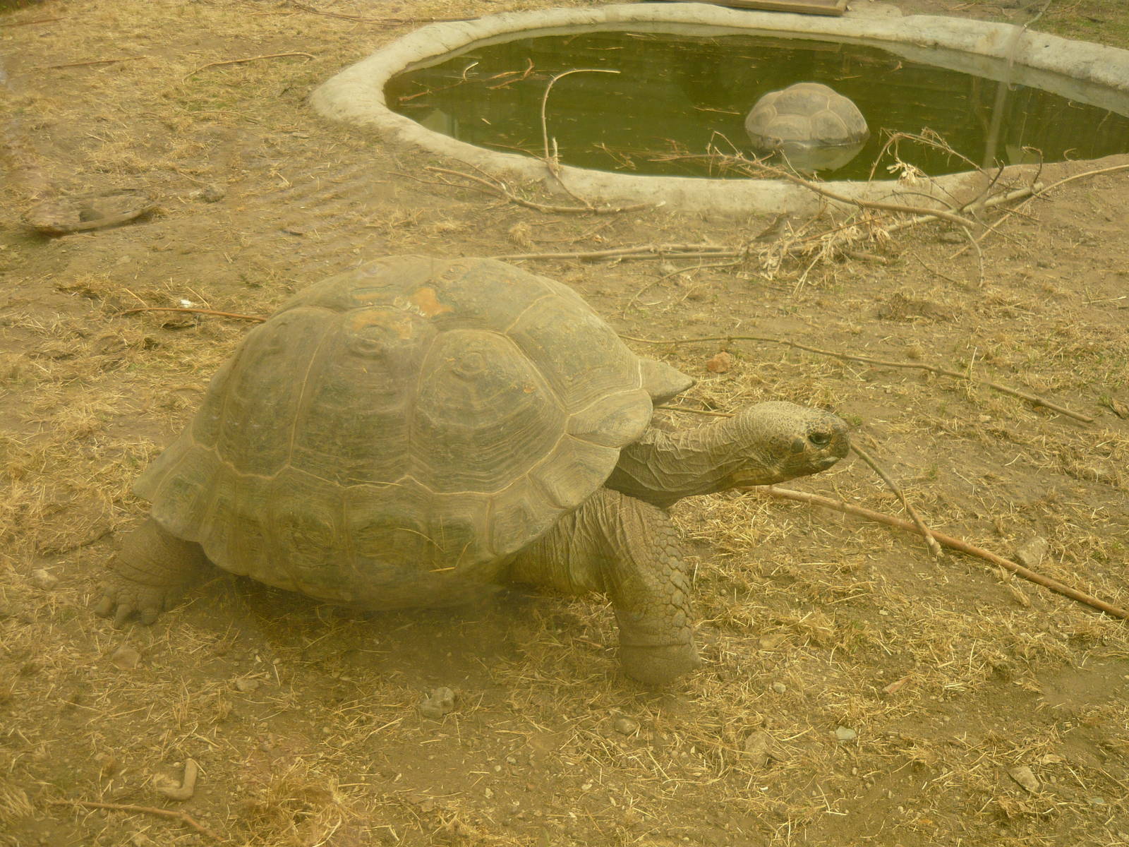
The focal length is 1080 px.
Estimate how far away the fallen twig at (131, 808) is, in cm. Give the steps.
Opposite edges: (50, 802), (225, 839)
Physical size ~ 29.9 cm
Apparent size = sqrt((225 - 50)**2 + (839 - 802)**2) = 179 px
Depth = focal length * physical size / apparent size = 1080 * 29.9 / 179 = 180.4 cm
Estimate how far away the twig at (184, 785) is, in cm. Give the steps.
Opposite edges: (154, 778), (196, 778)
Physical size ~ 7.4 cm
Apparent size = 196 - 154 = 42 px
Depth = focal length * physical size / apparent size = 1080 * 7.4 / 42 = 190.3 cm
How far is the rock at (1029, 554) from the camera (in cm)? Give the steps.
Opposite edges: (1020, 563), (1047, 541)
Physical size ~ 7.5 cm
Apparent size = sqrt((1047 - 1020)**2 + (563 - 541)**2) = 35 px
Depth = focal length * physical size / apparent size = 1080 * 7.5 / 35 = 231.4 cm
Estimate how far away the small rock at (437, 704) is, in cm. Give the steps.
Opposite edges: (419, 703), (456, 703)
Physical size ~ 6.2 cm
Apparent size = 456 - 419 = 37 px
Depth = focal length * physical size / apparent size = 1080 * 6.2 / 37 = 181.0 cm
